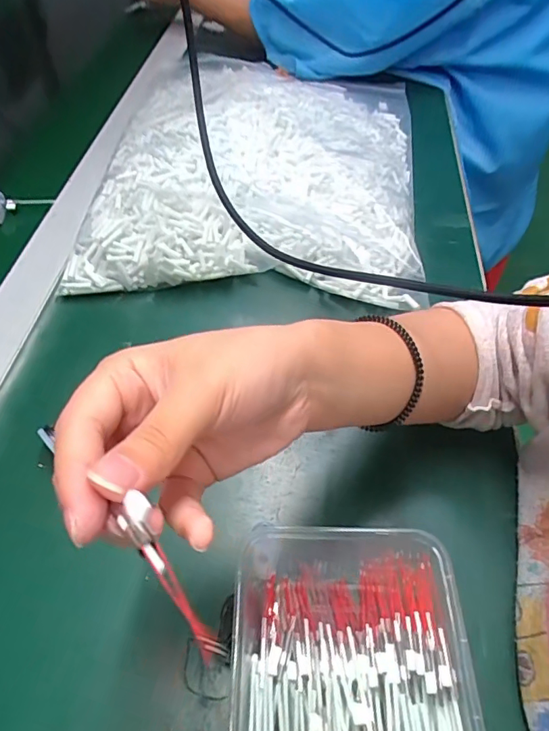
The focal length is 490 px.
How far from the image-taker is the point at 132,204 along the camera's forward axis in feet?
1.480

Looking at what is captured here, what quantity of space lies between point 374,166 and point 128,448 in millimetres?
460

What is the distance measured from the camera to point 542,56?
0.713m

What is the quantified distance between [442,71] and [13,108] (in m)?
1.092

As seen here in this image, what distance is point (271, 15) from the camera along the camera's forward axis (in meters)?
0.655

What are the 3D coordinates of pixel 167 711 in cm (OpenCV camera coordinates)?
(-6.0, 19.4, 27.4)

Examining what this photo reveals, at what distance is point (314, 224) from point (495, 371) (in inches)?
8.83

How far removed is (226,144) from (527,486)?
43.2cm

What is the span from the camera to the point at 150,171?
1.578ft

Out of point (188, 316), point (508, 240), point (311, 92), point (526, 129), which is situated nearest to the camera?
point (188, 316)

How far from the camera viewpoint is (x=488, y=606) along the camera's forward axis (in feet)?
0.978

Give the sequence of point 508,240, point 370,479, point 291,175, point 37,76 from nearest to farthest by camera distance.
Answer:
point 370,479, point 291,175, point 508,240, point 37,76

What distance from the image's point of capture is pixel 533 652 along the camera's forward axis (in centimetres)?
25.9

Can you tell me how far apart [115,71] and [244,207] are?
2.307 feet

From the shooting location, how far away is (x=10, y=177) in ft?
4.719

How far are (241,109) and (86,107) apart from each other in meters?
0.796

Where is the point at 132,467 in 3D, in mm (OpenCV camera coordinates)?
(-42, 30, 144)

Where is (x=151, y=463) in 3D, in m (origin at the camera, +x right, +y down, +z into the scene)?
(-0.037, 0.030, 0.149)

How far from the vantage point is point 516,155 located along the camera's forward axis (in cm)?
79.3

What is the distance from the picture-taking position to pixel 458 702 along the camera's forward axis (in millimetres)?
225

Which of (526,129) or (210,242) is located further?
(526,129)

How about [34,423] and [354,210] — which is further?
[354,210]

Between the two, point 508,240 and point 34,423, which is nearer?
point 34,423
